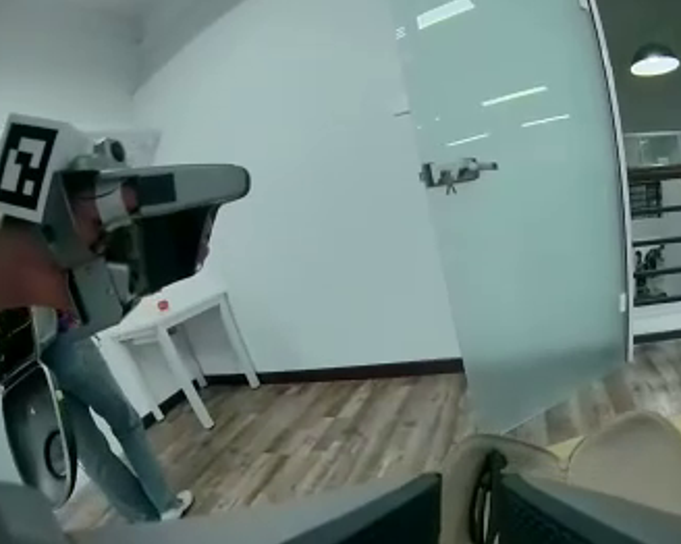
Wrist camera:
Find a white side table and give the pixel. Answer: (x=185, y=316)
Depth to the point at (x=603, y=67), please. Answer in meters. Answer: 0.91
